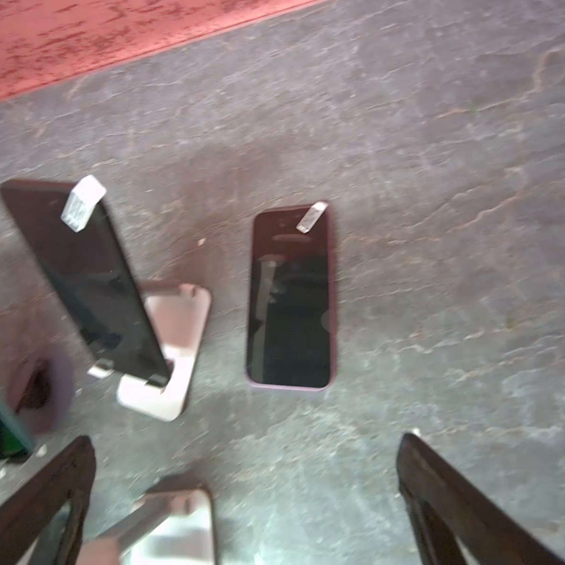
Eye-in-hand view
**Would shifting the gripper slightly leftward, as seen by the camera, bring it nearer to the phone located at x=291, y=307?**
no

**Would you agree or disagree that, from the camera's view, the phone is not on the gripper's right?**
disagree

